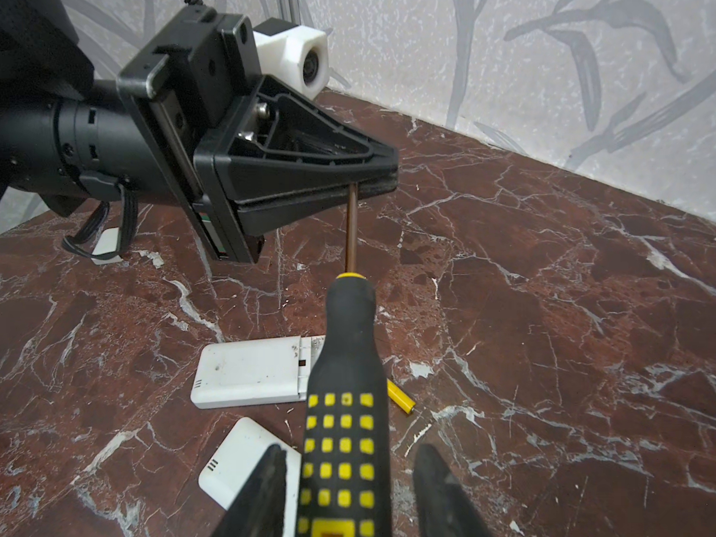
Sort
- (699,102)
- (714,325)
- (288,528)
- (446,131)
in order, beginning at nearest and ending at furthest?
(288,528), (714,325), (699,102), (446,131)

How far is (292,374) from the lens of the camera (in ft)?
0.942

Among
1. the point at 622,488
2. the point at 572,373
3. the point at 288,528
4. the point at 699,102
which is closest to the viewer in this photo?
the point at 288,528

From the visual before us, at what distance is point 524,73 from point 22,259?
28.47 inches

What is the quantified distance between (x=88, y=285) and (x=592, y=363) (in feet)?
1.757

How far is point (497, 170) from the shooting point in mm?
490

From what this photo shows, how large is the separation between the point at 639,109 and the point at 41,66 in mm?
575

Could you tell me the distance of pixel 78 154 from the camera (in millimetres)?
150

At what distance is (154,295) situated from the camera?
37.1cm

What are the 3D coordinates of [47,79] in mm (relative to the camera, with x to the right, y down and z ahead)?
(-141, -81, 147)

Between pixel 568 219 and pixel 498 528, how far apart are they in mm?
333

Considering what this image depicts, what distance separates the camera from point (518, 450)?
263mm

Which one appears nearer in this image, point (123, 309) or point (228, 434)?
point (228, 434)

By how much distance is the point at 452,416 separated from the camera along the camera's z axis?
0.280 m

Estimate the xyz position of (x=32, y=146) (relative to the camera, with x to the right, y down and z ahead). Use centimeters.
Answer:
(-15.1, -5.3, 14.9)

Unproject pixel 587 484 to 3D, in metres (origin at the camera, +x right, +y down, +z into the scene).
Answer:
(0.164, 0.145, 0.248)

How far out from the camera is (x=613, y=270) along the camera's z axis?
37.0cm

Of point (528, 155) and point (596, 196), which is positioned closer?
point (596, 196)

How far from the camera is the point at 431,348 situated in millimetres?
319

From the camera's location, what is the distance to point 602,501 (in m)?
0.241

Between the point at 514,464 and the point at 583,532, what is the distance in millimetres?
51

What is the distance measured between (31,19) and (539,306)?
398 mm

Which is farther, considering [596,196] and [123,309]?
[596,196]
